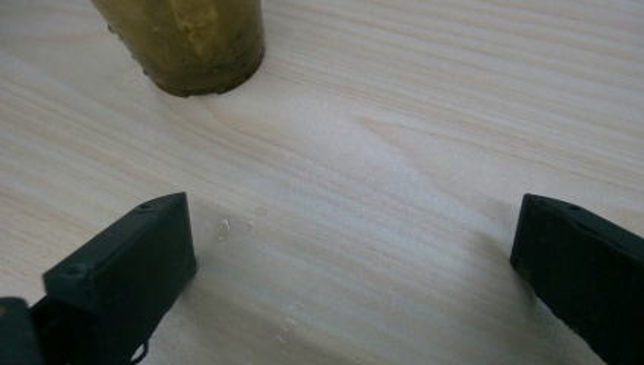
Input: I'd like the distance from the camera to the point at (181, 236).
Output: 0.078 m.
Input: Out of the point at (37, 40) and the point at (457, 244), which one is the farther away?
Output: The point at (37, 40).
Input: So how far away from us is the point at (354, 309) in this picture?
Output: 0.092 m.
